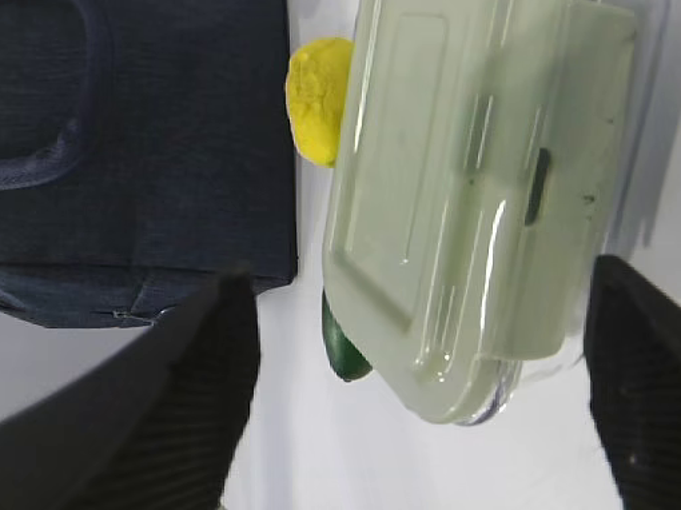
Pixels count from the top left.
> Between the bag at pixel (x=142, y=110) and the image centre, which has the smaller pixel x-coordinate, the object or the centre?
the object
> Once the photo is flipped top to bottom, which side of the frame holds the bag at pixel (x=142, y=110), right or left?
left
